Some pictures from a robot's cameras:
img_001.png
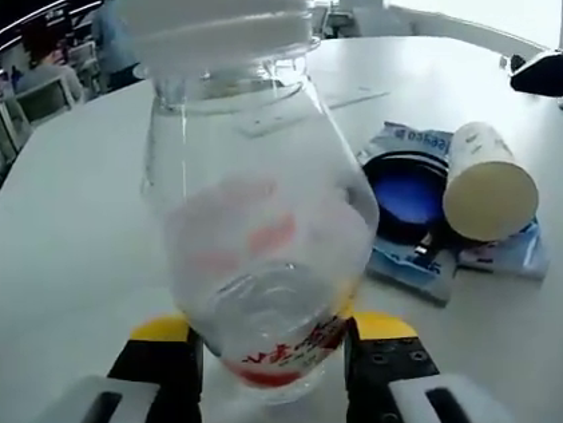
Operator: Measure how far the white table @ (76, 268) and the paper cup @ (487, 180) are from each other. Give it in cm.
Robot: roughly 33 centimeters
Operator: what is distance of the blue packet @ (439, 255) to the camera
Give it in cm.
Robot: roughly 18 centimeters
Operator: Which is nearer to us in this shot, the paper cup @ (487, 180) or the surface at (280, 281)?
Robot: the surface at (280, 281)
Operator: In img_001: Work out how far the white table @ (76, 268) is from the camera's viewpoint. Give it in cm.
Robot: roughly 21 centimeters
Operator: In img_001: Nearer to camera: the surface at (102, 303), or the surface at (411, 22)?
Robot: the surface at (102, 303)
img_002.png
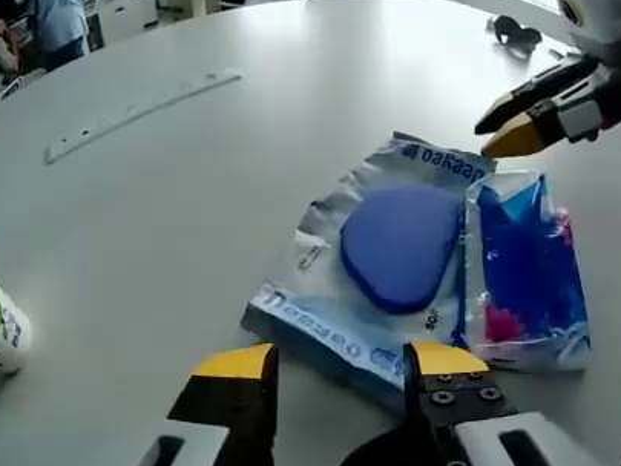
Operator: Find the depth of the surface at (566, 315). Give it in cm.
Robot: roughly 14 centimeters
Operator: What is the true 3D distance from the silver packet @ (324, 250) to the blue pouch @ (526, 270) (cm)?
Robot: roughly 14 centimeters
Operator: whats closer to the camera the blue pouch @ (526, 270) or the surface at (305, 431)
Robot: the surface at (305, 431)
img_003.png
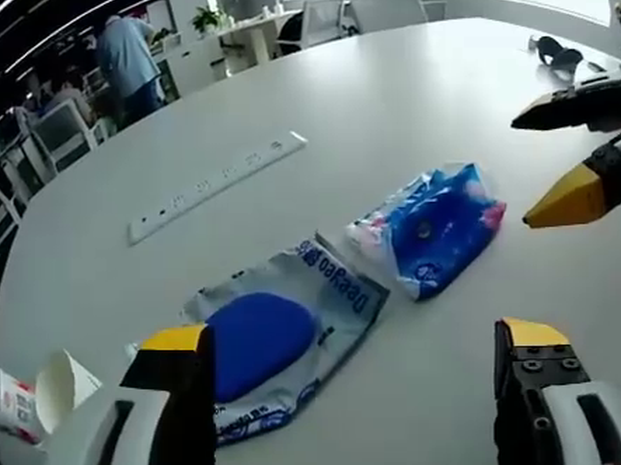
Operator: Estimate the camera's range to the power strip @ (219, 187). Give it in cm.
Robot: roughly 40 centimeters
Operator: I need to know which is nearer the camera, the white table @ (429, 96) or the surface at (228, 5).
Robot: the white table @ (429, 96)
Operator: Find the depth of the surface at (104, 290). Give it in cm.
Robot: roughly 31 centimeters
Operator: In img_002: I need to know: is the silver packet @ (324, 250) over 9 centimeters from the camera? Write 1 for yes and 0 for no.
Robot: 1
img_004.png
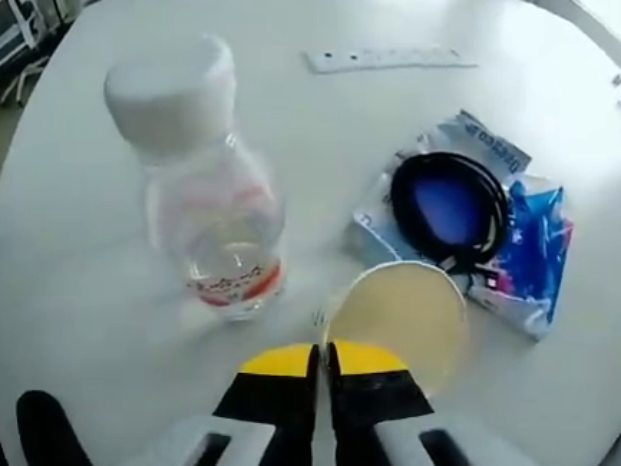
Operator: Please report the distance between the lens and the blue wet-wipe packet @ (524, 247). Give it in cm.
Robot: roughly 22 centimeters
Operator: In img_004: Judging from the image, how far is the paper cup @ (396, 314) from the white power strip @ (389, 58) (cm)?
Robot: roughly 37 centimeters
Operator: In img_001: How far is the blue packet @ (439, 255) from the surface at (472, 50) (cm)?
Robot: roughly 146 centimeters
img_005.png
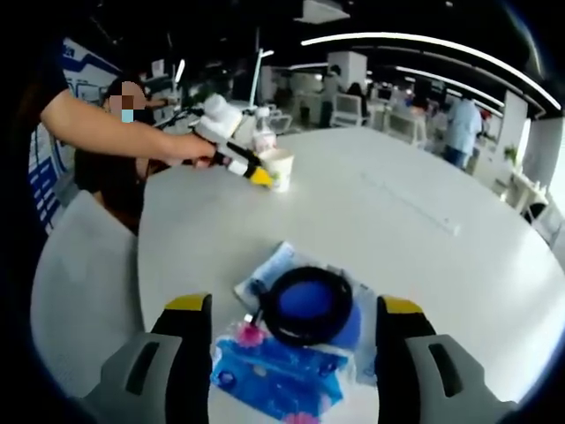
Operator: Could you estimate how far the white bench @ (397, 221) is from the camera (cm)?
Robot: roughly 34 centimeters
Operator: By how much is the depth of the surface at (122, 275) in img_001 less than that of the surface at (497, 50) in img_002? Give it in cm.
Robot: 40 centimeters
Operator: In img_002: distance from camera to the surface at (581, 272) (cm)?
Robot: roughly 19 centimeters
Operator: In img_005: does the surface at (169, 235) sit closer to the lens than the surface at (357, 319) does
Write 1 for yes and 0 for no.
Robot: 0
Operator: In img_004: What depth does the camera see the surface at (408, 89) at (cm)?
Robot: roughly 33 centimeters
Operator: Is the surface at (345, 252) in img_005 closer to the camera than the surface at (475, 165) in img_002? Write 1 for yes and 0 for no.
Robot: 0
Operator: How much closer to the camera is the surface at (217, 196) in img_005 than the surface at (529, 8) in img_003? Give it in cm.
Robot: 70 centimeters
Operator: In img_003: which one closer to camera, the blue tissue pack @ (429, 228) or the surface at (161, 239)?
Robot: the blue tissue pack @ (429, 228)
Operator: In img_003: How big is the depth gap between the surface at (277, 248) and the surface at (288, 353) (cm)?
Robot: roughly 9 centimeters
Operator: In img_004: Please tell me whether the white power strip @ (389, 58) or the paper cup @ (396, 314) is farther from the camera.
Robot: the white power strip
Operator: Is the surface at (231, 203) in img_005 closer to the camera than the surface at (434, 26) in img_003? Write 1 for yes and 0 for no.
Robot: 1
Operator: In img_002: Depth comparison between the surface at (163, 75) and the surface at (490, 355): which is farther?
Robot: the surface at (163, 75)
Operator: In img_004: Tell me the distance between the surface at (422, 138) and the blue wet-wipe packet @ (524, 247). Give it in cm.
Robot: roughly 14 centimeters
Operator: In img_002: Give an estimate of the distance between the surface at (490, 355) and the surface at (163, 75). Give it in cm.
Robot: roughly 54 centimeters
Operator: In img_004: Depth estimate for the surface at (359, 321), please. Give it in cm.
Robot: roughly 11 centimeters
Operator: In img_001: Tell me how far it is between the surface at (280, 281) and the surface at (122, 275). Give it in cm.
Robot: roughly 19 centimeters
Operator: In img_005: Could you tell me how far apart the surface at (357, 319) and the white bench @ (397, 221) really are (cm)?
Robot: roughly 23 centimeters
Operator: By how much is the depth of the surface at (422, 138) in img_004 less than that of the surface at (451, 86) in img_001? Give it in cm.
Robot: 24 centimeters
